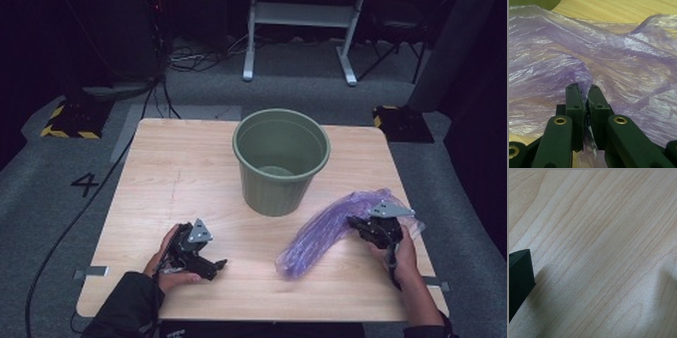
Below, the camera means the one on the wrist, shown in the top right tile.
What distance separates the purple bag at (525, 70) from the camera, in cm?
It's roughly 13.9 cm from the lens.
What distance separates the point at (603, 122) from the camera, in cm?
It's roughly 7.8 cm from the lens.
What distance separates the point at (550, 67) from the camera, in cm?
It's roughly 14.6 cm from the lens.
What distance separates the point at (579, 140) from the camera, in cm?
It's roughly 7.8 cm from the lens.
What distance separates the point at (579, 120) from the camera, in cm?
It's roughly 7.7 cm from the lens.
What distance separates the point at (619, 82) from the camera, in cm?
It's roughly 15.6 cm from the lens.
